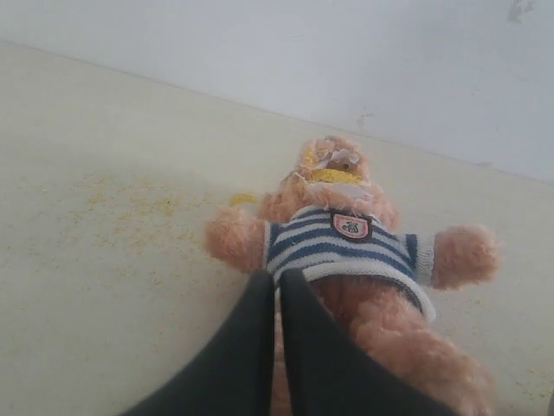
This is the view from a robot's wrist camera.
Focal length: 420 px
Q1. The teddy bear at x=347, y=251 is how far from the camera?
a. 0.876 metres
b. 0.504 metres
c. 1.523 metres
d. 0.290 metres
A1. d

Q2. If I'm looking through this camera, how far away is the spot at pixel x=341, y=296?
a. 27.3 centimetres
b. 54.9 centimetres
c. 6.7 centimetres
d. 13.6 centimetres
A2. a

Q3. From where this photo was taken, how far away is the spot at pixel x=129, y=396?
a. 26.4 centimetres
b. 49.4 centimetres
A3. a

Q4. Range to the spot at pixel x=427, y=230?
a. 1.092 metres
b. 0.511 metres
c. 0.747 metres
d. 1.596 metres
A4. b

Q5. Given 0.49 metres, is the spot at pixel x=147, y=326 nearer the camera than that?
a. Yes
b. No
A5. a

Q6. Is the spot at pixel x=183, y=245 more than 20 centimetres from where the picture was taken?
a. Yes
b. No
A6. a

